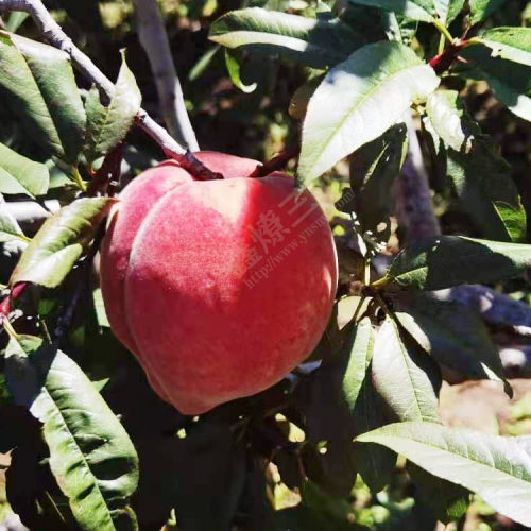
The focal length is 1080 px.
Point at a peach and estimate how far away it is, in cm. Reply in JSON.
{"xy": [218, 279], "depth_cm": 35.7}
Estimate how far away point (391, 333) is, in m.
0.406
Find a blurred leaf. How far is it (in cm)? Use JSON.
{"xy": [287, 36], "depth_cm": 39.4}
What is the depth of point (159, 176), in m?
0.381
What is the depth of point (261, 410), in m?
0.480
